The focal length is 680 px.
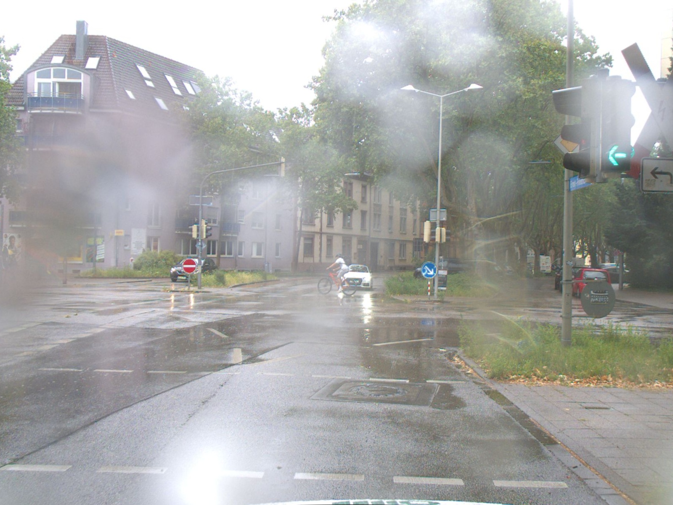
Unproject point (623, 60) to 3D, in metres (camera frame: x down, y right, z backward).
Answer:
(-1.76, 2.75, -6.45)

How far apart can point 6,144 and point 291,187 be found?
96.3 feet

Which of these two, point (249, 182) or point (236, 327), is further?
point (249, 182)

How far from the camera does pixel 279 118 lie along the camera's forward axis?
65.0 meters

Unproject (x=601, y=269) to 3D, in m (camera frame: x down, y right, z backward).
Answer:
(0.16, 2.58, -6.58)

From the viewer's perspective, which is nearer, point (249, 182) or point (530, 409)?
point (530, 409)

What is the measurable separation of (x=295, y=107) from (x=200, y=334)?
124ft

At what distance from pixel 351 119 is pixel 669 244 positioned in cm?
2033

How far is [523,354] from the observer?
9.81 meters

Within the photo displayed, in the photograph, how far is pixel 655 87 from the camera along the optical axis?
21.1 ft

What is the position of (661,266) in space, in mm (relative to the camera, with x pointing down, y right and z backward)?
(884, 21314, -44097)

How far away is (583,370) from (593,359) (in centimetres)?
74

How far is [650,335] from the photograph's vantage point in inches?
427

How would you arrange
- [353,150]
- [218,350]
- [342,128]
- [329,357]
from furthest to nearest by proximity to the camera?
[353,150] → [342,128] → [218,350] → [329,357]

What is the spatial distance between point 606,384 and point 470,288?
2427 centimetres

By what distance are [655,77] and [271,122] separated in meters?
53.2

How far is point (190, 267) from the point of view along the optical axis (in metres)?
29.4

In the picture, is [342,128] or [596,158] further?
[342,128]

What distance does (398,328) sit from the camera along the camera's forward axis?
2706 cm

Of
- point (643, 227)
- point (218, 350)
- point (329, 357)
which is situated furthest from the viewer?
point (643, 227)

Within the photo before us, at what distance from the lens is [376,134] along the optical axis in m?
33.2

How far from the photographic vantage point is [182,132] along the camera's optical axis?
58333 mm

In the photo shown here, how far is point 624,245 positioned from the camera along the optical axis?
655cm
